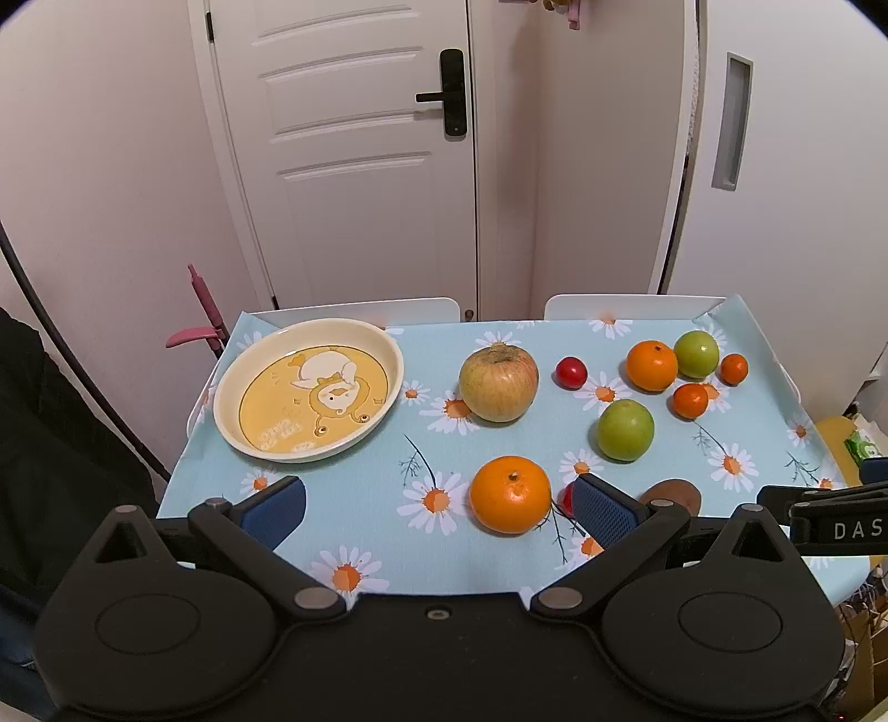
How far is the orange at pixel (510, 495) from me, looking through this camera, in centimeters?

28.9 cm

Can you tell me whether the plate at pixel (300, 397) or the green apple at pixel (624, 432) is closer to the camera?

The green apple

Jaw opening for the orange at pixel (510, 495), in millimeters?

61 mm

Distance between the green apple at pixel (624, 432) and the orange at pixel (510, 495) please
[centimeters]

12.2 cm

